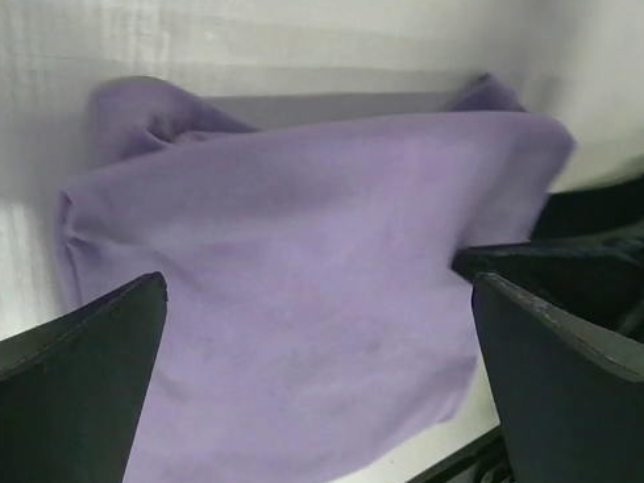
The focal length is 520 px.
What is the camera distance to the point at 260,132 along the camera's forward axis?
17.9 centimetres

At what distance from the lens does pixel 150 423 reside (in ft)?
0.718

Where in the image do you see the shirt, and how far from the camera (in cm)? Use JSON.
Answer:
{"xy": [306, 284], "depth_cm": 22.9}

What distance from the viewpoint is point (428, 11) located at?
8.96 inches

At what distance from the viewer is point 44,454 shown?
0.085m

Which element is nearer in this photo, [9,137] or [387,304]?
[9,137]

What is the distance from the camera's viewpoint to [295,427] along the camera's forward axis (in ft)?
0.901

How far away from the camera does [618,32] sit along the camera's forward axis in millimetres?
334

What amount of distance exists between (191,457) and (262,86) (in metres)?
0.171

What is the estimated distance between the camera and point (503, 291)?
0.410 feet

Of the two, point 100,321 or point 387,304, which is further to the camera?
point 387,304

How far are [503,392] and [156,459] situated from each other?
170 millimetres

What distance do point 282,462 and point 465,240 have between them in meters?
0.155

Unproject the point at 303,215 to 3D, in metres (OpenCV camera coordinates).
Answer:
(-0.007, -0.010, 0.202)

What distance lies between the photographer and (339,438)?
30.0 cm

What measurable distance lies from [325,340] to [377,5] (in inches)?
6.12

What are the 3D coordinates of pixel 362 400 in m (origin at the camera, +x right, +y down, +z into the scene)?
(0.023, 0.092, 0.298)

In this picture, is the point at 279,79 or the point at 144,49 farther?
the point at 279,79
